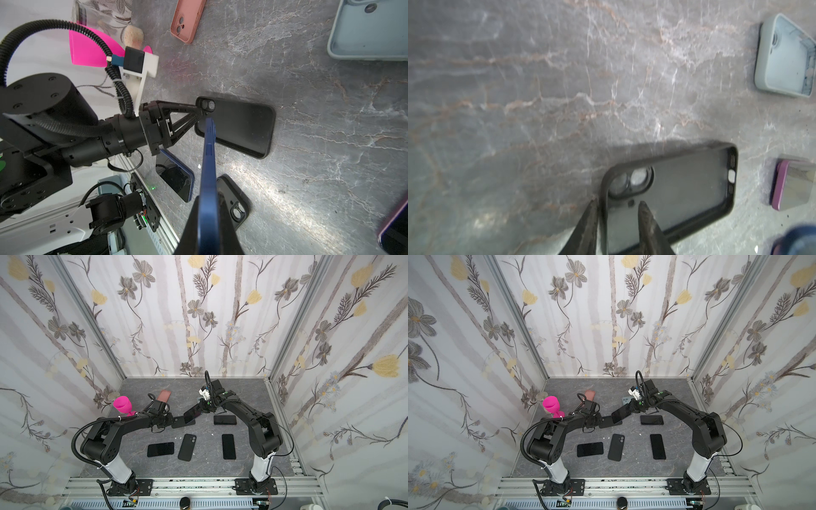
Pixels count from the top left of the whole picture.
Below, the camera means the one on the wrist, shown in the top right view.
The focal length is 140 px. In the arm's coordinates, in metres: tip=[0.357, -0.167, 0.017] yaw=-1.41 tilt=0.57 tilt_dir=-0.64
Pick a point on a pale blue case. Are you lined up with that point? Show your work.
Pale blue case: at (783, 61)
Going straight down, the gripper lands at: (611, 201)
Error right in the picture: about 0.243 m
Error up in the picture: about 0.123 m
Picture right, in the arm's axes = (cos(yaw), sin(yaw)) = (cos(-1.41), sin(-1.41)) = (0.160, -0.987)
Picture up, in the arm's axes = (-sin(yaw), cos(yaw)) = (0.987, 0.160)
Move = error right * picture right + error up * picture up = 0.243 * (0.160, -0.987) + 0.123 * (0.987, 0.160) = (0.160, -0.220) m
Target = tip + move = (0.357, -0.167) + (0.160, -0.220) = (0.517, -0.387) m
Distance to move = sqrt(0.160^2 + (-0.220)^2) = 0.272 m
Lined up (within 0.02 m)? 0.272 >= 0.02, so no
